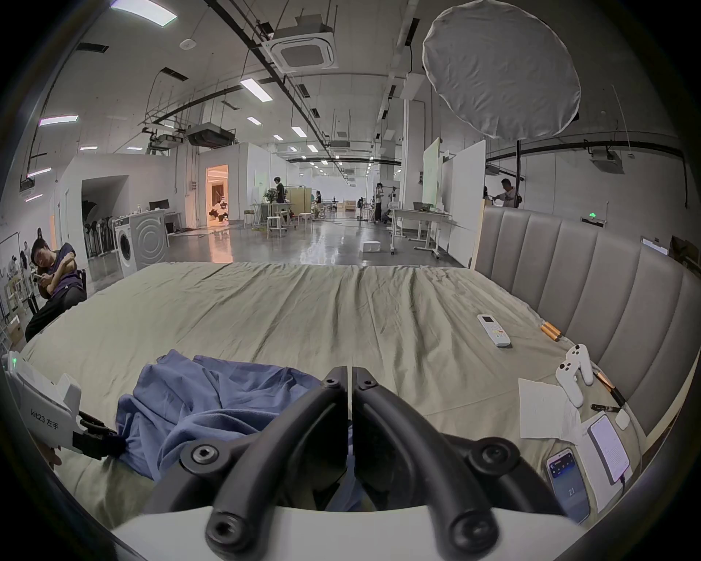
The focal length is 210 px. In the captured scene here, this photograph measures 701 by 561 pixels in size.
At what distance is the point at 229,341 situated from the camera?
40.6 centimetres

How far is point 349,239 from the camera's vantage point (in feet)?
14.17

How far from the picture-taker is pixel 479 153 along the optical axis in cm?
197.8

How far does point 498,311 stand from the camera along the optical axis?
0.56 m

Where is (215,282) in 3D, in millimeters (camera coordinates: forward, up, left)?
(711, -8, 539)

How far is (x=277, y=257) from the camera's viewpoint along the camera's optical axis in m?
3.06

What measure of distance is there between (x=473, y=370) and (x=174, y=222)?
327.59 inches

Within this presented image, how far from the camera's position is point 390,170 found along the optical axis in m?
6.53

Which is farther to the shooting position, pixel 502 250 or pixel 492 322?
pixel 502 250

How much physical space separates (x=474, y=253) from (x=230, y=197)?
24.761 ft

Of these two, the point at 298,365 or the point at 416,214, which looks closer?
the point at 298,365

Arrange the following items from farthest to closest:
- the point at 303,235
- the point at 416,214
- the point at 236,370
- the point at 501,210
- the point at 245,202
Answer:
the point at 245,202 → the point at 303,235 → the point at 416,214 → the point at 501,210 → the point at 236,370

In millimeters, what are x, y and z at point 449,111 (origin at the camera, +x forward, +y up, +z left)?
(4813, 5595, -3264)

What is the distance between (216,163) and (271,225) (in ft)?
12.94

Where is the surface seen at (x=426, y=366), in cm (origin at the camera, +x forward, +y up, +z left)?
(37.2, -17.1, -15.0)

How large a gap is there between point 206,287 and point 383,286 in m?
0.67

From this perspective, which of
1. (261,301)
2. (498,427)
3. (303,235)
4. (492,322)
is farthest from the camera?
(303,235)

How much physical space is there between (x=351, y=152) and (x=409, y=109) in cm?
283.8

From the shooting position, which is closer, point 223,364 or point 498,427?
point 498,427

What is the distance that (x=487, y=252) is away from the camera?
2.800 ft

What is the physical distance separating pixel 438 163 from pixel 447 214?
1.12 metres

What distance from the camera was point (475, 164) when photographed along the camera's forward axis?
2146 millimetres

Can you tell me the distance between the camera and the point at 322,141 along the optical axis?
6503mm
